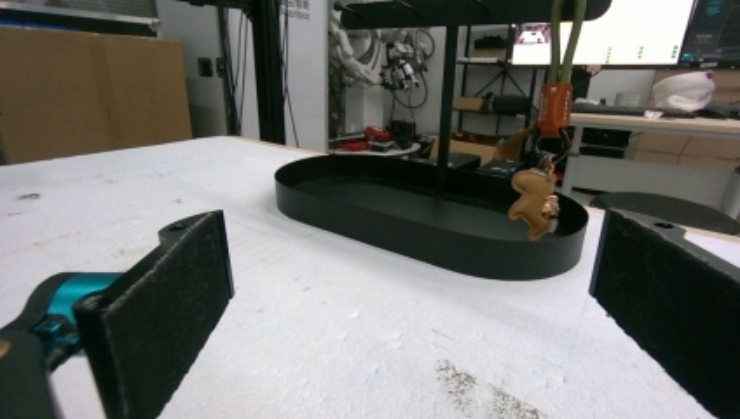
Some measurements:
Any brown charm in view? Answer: Yes.
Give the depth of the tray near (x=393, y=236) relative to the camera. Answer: About 28.6 centimetres from the camera.
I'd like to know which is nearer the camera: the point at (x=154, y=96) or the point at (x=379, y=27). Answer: The point at (x=379, y=27) is the nearer one.
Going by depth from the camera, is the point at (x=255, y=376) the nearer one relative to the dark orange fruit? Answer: There isn't a dark orange fruit in this view.
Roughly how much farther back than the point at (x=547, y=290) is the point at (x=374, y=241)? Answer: 5.4 centimetres behind.
